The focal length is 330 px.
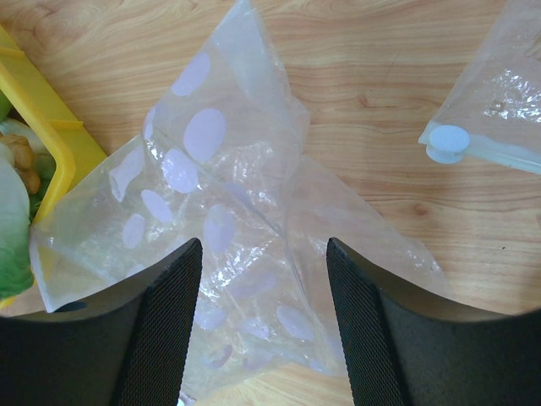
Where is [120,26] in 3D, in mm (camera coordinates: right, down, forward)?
(-142, -170, 314)

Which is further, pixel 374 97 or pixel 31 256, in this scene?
pixel 31 256

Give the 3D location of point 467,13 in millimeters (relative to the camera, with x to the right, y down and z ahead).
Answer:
(118, -111, 191)

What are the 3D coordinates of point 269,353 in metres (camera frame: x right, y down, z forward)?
(0.002, 0.134, 0.287)

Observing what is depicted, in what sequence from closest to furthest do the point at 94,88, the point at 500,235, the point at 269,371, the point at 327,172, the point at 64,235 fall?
the point at 500,235, the point at 327,172, the point at 269,371, the point at 64,235, the point at 94,88

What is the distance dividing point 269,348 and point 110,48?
1.071 feet

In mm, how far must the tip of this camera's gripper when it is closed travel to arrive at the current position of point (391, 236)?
119

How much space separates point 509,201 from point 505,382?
19.0 centimetres

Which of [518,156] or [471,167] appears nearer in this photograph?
[518,156]

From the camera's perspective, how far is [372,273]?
0.330 feet

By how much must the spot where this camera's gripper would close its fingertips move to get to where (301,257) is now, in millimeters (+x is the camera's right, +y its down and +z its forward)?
(29, 25, 114)

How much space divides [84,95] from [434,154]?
35.5 cm

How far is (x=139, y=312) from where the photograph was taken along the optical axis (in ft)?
0.255

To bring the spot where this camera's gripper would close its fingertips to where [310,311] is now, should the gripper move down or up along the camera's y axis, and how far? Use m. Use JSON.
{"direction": "down", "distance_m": 0.069}

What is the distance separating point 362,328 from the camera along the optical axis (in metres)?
0.099

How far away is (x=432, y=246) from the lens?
218mm

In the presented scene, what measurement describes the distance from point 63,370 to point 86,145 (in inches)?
12.88

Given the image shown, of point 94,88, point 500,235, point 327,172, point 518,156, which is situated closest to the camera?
point 518,156

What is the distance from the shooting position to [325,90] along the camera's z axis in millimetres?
235

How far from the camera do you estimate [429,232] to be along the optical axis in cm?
21.8

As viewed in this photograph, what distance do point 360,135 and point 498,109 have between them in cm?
9.9

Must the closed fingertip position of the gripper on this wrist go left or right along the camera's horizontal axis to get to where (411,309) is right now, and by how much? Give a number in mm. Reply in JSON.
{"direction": "right", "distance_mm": 32}

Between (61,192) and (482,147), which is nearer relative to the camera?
(482,147)

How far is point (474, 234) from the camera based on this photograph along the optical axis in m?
0.206

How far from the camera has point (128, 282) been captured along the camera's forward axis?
9.2 cm

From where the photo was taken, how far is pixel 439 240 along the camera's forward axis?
0.216 meters

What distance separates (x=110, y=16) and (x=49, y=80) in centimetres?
12.1
